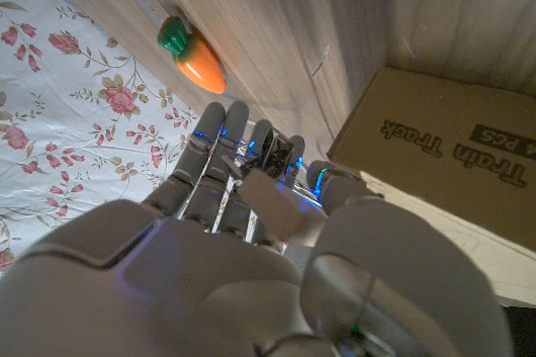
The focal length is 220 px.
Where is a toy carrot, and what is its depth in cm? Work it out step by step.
Pixel: (197, 64)
Edge pixels: (180, 70), (206, 44)
Size in pixels = √((206 − 180)² + (70 − 44)²) = 37 px
Real size ≈ 3.7 cm
Distance = focal length × real size ÷ size in pixels = 220 × 3.7 ÷ 37 = 22.0 cm
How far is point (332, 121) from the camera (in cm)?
24.0
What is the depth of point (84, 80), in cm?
45.8
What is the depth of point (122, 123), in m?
0.529
